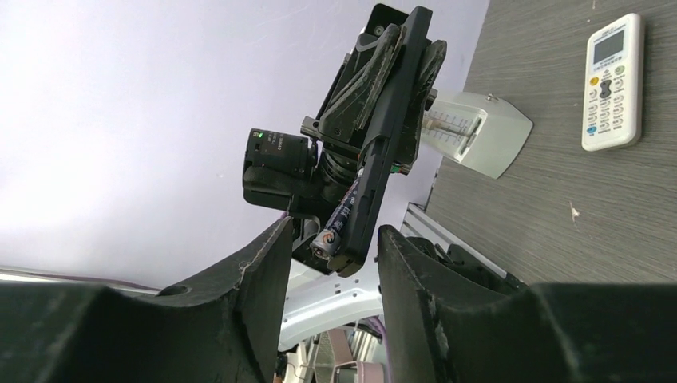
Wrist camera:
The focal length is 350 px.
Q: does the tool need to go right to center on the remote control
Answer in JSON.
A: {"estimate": true}
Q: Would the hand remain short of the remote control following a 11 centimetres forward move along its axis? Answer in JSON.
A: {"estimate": true}
